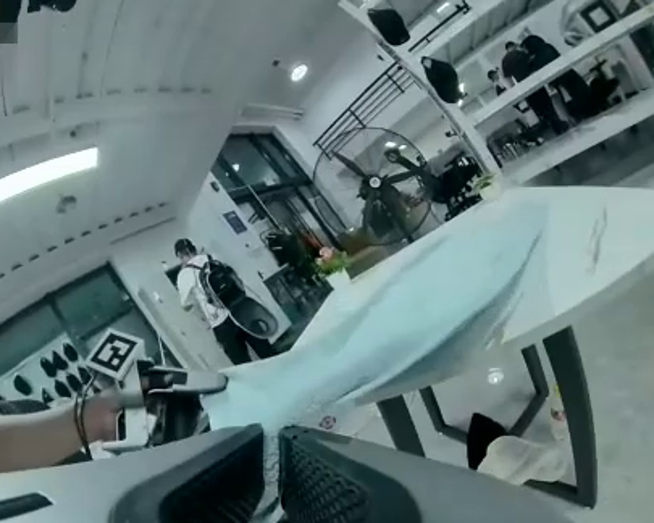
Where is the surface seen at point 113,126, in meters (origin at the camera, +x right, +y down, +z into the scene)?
(-1.740, -1.288, 1.539)

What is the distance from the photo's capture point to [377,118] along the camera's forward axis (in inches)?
259.98

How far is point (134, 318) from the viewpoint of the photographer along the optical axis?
2.498 metres

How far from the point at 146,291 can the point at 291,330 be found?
1958 millimetres

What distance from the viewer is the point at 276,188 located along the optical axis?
19.297 feet

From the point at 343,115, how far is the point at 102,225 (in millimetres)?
6701

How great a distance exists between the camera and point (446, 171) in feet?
8.511

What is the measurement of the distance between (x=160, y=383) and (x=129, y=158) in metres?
2.816

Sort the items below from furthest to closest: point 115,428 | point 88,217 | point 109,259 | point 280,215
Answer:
point 280,215, point 109,259, point 88,217, point 115,428

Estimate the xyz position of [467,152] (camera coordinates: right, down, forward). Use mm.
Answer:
(1411, -1102, 2333)

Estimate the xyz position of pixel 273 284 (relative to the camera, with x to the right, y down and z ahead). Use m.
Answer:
(-0.864, 0.374, 3.911)

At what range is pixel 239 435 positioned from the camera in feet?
0.262

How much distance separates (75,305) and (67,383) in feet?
3.285

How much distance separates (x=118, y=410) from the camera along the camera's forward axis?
18.8 cm

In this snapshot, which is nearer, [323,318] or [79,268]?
[323,318]

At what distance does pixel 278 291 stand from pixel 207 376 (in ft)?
12.416

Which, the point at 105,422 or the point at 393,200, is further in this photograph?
the point at 393,200

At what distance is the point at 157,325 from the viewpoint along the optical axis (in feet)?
7.983

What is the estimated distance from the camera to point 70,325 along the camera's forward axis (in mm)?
1866

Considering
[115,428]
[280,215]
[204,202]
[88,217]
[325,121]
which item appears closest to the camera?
[115,428]

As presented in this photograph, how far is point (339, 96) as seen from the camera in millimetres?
6581

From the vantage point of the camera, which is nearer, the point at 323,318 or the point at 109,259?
the point at 323,318

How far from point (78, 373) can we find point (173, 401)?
316.8 centimetres
